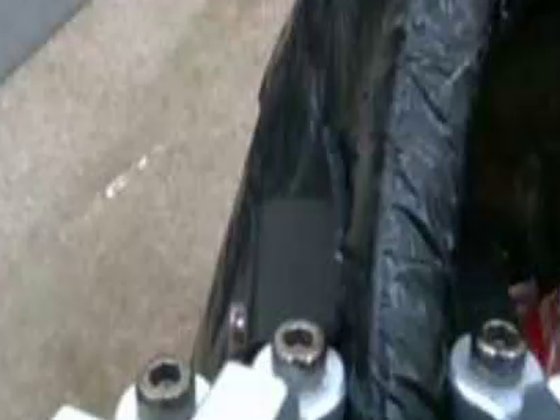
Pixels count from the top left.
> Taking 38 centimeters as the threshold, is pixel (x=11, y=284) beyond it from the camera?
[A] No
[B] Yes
[B] Yes
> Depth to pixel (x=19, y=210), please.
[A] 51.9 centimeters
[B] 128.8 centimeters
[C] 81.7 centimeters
[A] 51.9 centimeters
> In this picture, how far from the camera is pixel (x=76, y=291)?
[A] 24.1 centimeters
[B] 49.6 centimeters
[B] 49.6 centimeters
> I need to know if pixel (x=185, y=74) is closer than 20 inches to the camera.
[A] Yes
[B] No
[B] No
